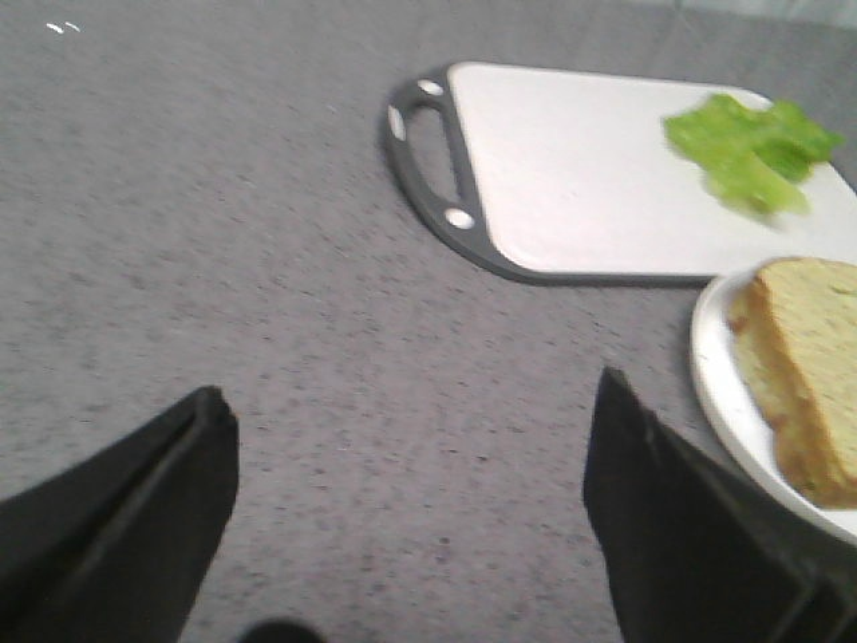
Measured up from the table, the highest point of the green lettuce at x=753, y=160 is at 3.4 centimeters.
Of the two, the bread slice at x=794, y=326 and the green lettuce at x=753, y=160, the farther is the green lettuce.
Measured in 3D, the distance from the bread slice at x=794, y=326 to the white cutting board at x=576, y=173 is 17.1 centimeters.
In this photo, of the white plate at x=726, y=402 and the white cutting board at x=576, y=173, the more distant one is the white cutting board.
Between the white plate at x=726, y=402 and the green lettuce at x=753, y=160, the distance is 21.1 centimeters.
